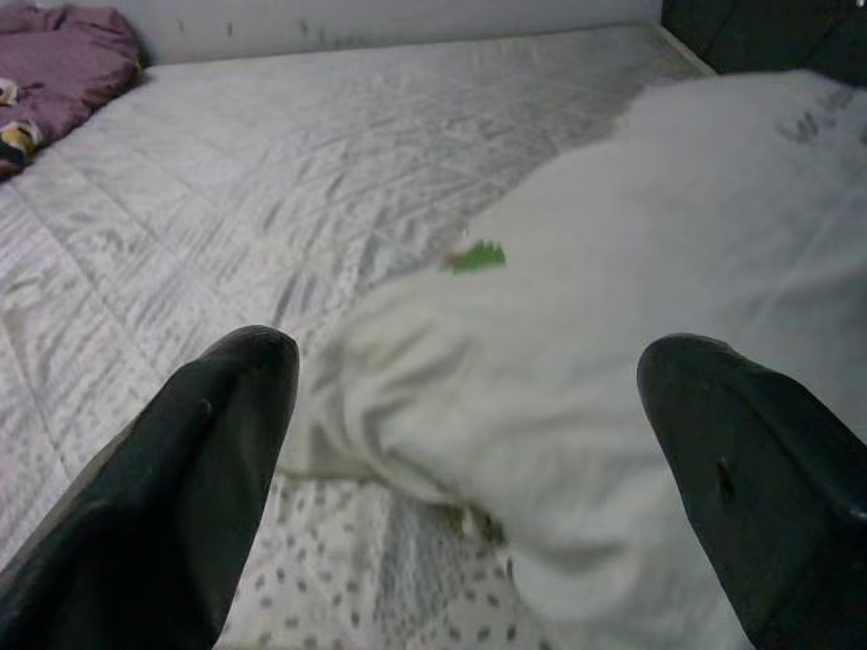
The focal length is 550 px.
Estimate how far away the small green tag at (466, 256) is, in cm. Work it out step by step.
True size: about 4.3 cm
Edge pixels: (443, 261), (502, 250)
Size in the image = sqrt((502 - 443)^2 + (261 - 250)^2) = 60 px
Depth = focal length * true size / size in the image = 550 * 4.3 / 60 = 39.4 cm
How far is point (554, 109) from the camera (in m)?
0.924
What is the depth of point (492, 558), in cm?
35.7
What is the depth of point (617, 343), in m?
0.296
